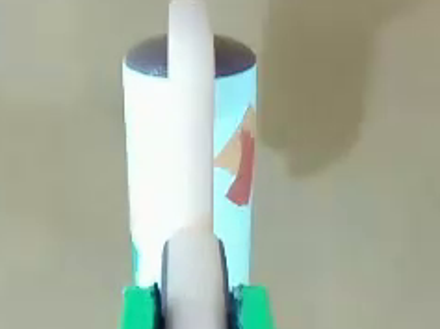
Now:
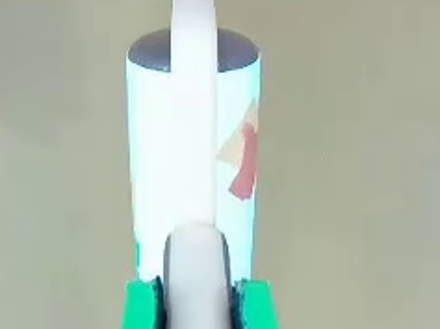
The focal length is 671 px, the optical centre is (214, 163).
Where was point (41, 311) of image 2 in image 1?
out of view
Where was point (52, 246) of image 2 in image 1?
out of view
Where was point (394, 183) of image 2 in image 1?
out of view
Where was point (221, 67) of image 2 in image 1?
moved
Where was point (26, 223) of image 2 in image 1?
out of view
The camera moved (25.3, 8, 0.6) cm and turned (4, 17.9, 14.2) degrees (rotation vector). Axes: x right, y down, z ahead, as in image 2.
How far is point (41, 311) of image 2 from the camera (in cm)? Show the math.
In image 1: out of view, so can't triangulate
Estimated depth ≈ 40.0 cm
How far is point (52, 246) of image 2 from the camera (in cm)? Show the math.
In image 1: out of view, so can't triangulate
Estimated depth ≈ 38.7 cm
